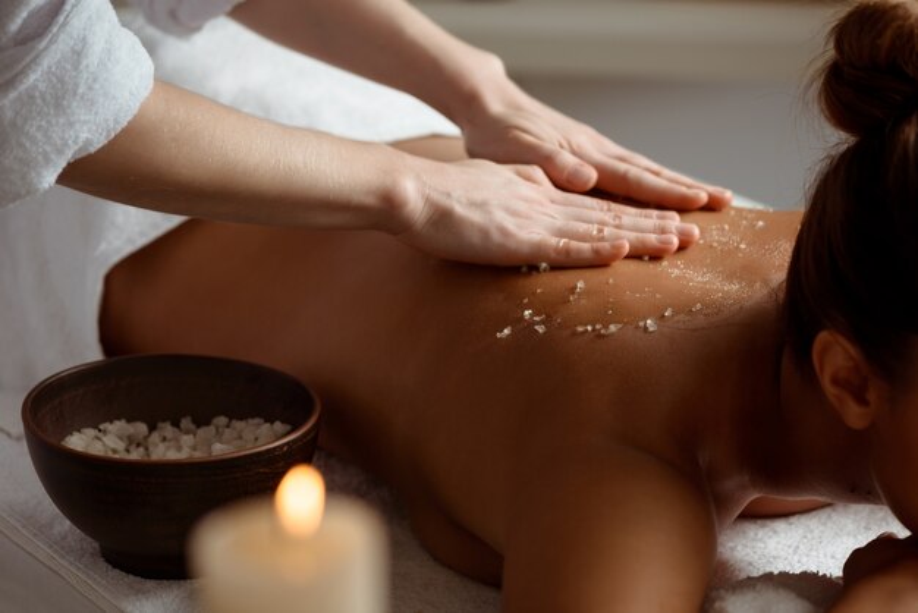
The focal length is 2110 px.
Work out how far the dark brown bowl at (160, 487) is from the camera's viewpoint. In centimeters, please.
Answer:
It's 104.2 cm away.
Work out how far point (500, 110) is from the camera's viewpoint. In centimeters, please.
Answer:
It's 127.3 cm away.
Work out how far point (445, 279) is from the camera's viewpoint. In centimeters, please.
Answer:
It's 115.5 cm away.
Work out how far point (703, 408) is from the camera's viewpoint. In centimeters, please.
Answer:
It's 105.0 cm away.
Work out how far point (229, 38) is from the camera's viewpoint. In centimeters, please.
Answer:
It's 142.5 cm away.
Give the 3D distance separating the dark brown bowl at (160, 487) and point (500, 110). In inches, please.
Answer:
Close to 14.0 in.
